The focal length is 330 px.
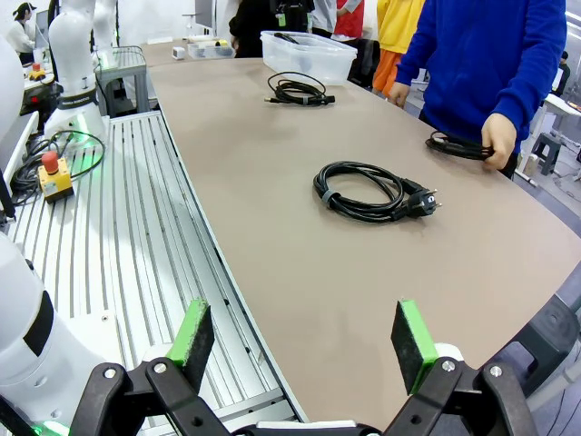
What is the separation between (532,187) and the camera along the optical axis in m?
2.612

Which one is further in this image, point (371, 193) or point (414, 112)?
point (414, 112)

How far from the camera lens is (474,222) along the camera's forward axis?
44.1cm

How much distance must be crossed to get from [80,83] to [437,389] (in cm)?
99.5

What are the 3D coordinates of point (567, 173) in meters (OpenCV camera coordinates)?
(3.668, -0.727, 3.201)

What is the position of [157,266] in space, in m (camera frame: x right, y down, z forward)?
(-0.222, 0.064, 0.503)

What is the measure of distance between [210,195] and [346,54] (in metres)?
0.657

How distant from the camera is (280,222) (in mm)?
392

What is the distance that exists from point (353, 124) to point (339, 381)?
55.6 cm

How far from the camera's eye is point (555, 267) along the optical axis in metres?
0.379

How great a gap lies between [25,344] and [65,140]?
0.775 m

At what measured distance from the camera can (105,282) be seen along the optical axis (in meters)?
0.462

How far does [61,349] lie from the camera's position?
23.3cm

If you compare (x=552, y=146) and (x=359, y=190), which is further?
(x=552, y=146)

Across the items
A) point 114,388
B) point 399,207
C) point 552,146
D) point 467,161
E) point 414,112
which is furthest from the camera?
point 414,112

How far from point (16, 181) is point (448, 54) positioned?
1193 mm

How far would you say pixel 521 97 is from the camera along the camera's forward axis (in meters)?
0.535

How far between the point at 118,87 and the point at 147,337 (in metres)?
2.959

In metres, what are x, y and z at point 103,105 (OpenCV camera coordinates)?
(-1.148, -0.735, 1.646)

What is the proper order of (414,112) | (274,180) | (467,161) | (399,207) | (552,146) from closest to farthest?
(399,207)
(274,180)
(467,161)
(552,146)
(414,112)

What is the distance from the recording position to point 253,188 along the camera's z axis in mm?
444

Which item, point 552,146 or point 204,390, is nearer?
point 204,390

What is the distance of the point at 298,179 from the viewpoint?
18.56 inches
